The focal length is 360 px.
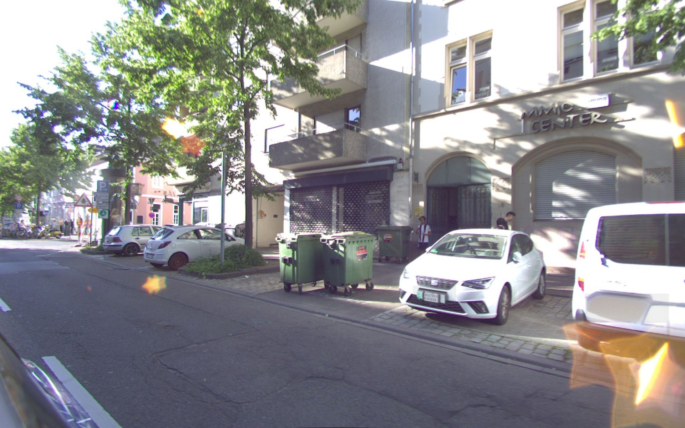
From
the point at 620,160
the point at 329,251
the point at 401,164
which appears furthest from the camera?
the point at 401,164

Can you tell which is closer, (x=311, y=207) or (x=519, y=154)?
(x=519, y=154)

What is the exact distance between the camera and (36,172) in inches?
1284

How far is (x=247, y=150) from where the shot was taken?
11872mm

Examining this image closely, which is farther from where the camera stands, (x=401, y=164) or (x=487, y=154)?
(x=401, y=164)

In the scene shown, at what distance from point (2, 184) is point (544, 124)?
43092 mm

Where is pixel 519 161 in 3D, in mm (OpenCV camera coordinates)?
(5622, -1556, 10973)

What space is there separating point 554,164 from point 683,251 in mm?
8032

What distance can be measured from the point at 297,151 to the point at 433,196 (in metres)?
6.09

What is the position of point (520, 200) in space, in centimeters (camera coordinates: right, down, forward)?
(571, -36, 1109)

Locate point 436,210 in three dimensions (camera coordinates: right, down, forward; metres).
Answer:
(3.77, -0.07, 13.49)

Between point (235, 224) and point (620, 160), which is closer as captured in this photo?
point (620, 160)

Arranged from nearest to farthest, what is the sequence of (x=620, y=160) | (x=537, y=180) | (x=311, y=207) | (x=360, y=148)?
1. (x=620, y=160)
2. (x=537, y=180)
3. (x=360, y=148)
4. (x=311, y=207)

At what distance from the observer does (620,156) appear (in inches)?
375

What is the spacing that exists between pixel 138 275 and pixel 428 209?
1027 cm

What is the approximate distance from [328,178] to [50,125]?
46.4 ft

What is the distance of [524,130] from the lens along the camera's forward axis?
10857 mm

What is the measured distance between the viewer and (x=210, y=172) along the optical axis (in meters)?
13.4

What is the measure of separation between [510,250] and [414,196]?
7259mm

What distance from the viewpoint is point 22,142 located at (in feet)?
110

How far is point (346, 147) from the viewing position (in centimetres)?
1383

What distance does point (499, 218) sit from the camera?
9464mm

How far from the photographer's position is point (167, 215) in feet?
134
